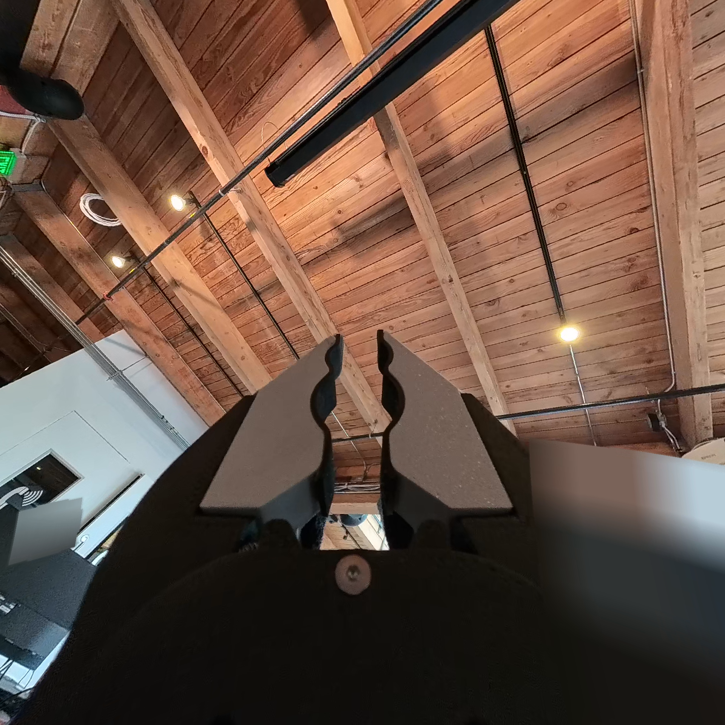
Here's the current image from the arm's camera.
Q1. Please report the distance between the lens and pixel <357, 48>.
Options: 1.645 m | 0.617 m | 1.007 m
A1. 1.645 m

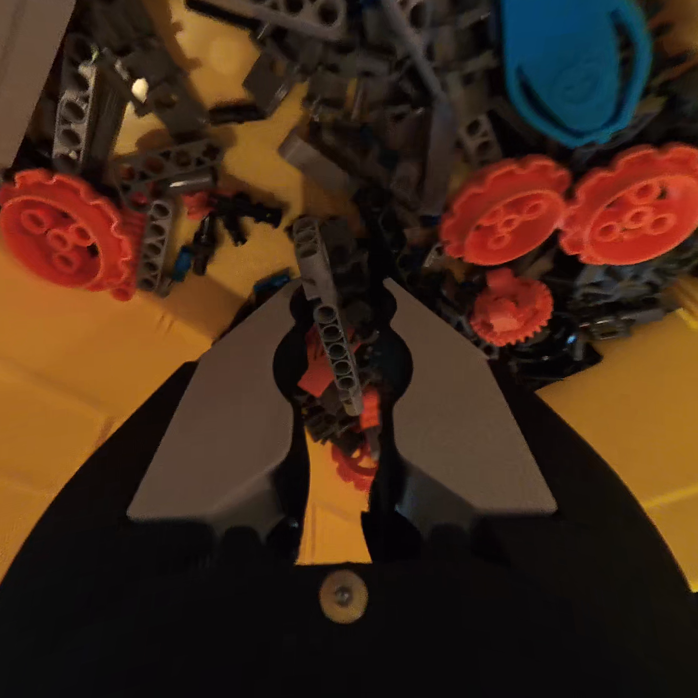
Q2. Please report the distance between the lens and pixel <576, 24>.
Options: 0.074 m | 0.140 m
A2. 0.074 m

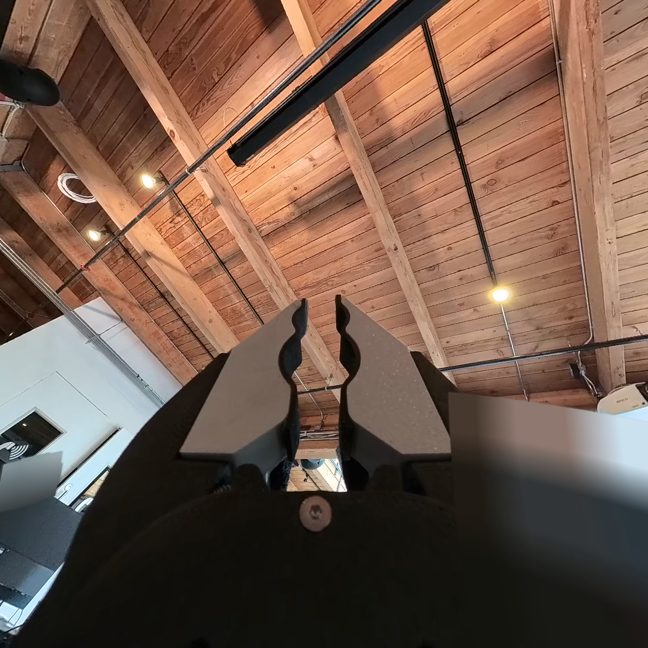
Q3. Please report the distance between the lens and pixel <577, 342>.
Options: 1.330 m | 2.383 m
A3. 2.383 m

